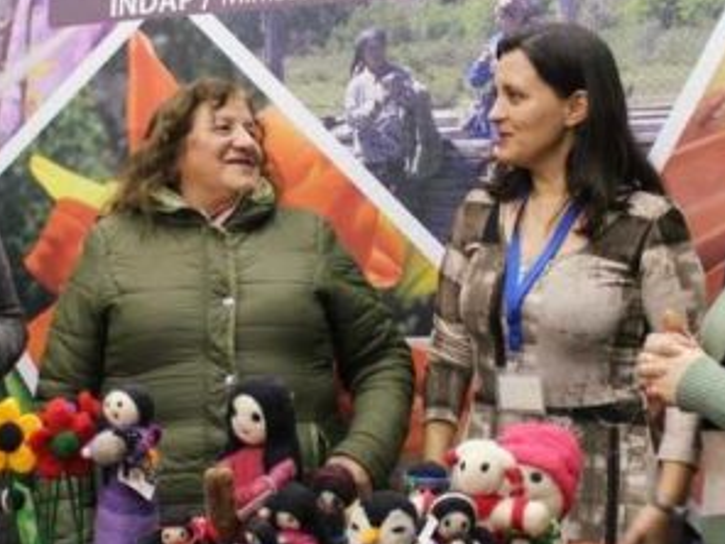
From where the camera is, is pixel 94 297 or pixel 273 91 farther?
pixel 273 91

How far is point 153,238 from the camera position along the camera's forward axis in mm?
2560

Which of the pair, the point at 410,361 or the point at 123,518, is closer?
the point at 123,518

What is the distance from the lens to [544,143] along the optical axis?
2389mm

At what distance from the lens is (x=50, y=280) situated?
331 centimetres

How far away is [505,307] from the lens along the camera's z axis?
92.7 inches

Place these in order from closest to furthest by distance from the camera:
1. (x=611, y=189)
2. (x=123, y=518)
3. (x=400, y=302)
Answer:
(x=123, y=518)
(x=611, y=189)
(x=400, y=302)

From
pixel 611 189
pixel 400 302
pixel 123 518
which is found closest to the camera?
pixel 123 518

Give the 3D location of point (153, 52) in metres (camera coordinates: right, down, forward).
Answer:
(-0.47, -0.49, 3.22)

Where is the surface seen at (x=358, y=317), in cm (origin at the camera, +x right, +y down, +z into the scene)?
(-1, 8, 258)

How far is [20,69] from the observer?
3.33m

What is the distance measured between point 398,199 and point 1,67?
1.04 m

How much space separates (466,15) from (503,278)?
0.79 metres

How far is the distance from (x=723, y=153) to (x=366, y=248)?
0.74 meters

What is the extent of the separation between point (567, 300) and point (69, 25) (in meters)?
1.53

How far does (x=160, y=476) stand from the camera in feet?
8.21

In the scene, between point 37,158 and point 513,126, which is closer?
point 513,126

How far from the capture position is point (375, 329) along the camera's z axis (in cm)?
260

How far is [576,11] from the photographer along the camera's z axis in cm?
288

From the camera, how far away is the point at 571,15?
2.89 m

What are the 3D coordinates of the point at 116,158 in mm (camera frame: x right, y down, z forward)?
(-565, -261, 3273)

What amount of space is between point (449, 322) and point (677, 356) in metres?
0.63

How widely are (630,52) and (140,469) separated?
1399 mm
